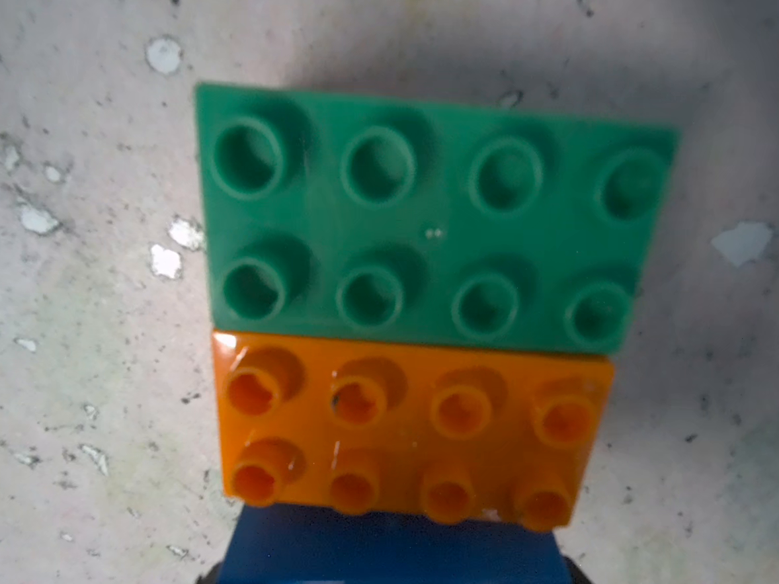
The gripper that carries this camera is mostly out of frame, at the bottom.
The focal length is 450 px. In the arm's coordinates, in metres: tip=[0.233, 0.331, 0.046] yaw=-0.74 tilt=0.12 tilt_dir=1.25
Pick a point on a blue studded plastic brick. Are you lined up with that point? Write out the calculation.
Blue studded plastic brick: at (391, 557)
Where the gripper would land: (383, 574)
Error right in the image ~ 0.001 m
Error up in the image ~ 0.013 m
Image right, in the arm's axes = (cos(yaw), sin(yaw)) = (cos(-0.74), sin(-0.74)) = (0.738, -0.674)
Image up, in the arm's axes = (-sin(yaw), cos(yaw)) = (0.674, 0.738)
Move = error right * image right + error up * image up = 0.001 * (0.738, -0.674) + 0.013 * (0.674, 0.738) = (0.010, 0.009) m
Goal = tip + move = (0.233, 0.331) + (0.010, 0.009) = (0.243, 0.340) m
Distance to move = sqrt(0.010**2 + 0.009**2) = 0.013 m
Lined up (within 0.02 m)? 0.013 < 0.02, so yes
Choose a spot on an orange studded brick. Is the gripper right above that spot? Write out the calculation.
Orange studded brick: at (414, 434)
Where the gripper would land: (383, 574)
Error right in the image ~ 0.005 m
Error up in the image ~ 0.038 m
Image right, in the arm's axes = (cos(yaw), sin(yaw)) = (cos(-0.74), sin(-0.74)) = (0.738, -0.674)
Image up, in the arm's axes = (-sin(yaw), cos(yaw)) = (0.674, 0.738)
Move = error right * image right + error up * image up = 0.005 * (0.738, -0.674) + 0.038 * (0.674, 0.738) = (0.029, 0.025) m
Goal = tip + move = (0.233, 0.331) + (0.029, 0.025) = (0.262, 0.356) m
Distance to move = sqrt(0.029**2 + 0.025**2) = 0.038 m
Lined up (within 0.02 m)? 0.038 >= 0.02, so no
